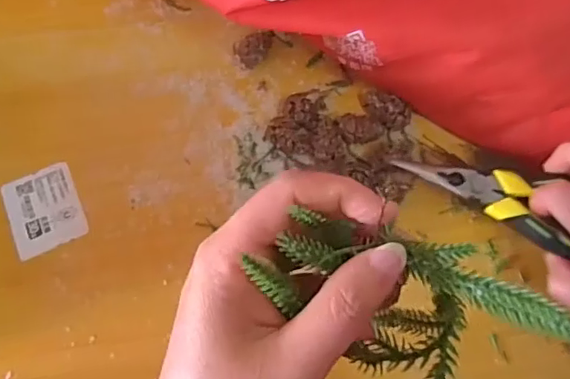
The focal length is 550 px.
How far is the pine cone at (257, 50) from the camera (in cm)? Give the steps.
Opposite edges: (233, 45), (275, 45)
Actual span ≈ 3.2 cm
Span in the image = 275 - 233 = 42 px
Depth = focal length × actual span / span in the image = 550 × 3.2 / 42 = 41.9 cm
